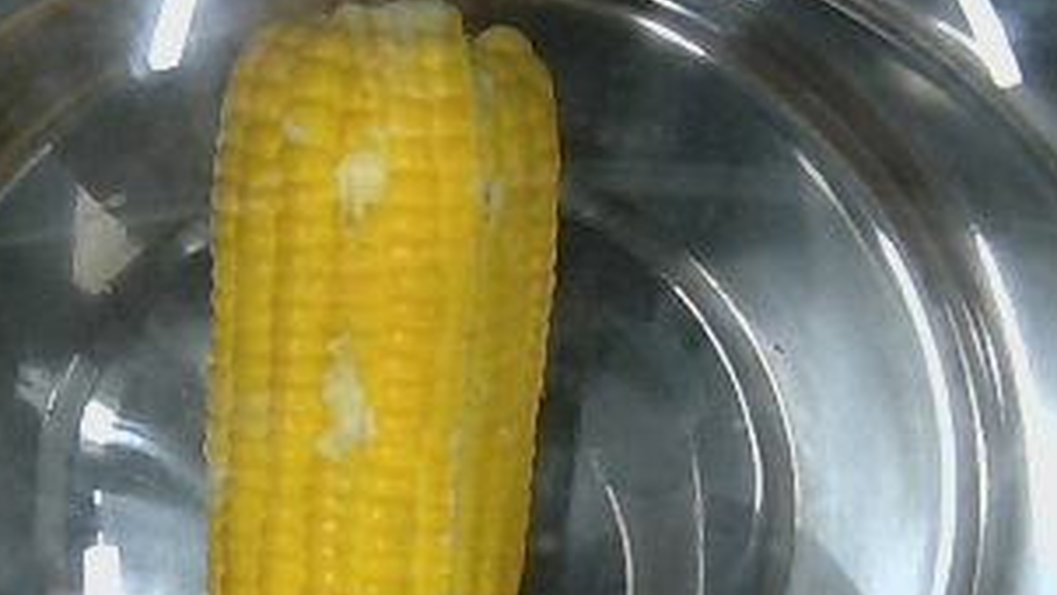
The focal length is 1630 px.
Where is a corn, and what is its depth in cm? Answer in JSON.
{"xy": [386, 204], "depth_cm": 22.3}
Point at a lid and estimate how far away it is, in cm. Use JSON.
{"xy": [1006, 404], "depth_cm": 27.0}
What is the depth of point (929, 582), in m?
0.290
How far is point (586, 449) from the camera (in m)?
0.301
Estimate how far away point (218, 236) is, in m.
0.239
